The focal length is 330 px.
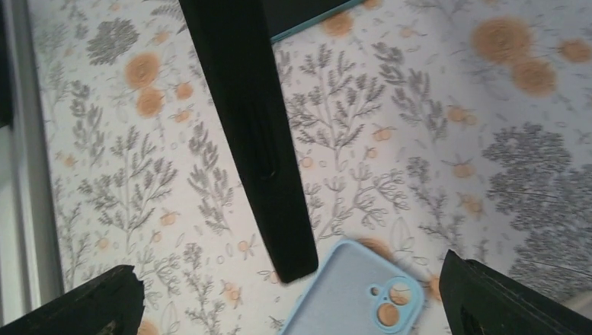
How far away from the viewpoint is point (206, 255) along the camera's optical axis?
28.0cm

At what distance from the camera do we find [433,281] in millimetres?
246

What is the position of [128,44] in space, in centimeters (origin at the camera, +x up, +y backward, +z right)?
(13.3, -34.9, -18.2)

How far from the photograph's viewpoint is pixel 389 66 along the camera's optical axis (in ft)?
0.96

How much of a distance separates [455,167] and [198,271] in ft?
0.75

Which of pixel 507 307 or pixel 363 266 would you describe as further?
pixel 363 266

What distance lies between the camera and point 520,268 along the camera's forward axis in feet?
0.78

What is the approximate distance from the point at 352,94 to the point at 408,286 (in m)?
0.16

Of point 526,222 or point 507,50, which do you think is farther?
point 507,50

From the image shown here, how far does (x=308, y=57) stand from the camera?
1.009ft

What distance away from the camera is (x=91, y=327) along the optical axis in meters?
0.07

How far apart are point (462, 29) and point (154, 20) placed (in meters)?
0.31

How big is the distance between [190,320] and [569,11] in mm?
409

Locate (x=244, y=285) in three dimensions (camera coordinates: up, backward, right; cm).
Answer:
(-9.8, -26.9, -4.2)

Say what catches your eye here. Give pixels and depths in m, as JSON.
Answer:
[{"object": "light blue case", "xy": [347, 300], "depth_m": 0.252}]

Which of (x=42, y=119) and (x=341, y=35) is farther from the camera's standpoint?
(x=42, y=119)

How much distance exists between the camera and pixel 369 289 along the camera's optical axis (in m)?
0.25

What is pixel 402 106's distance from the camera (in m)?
0.28
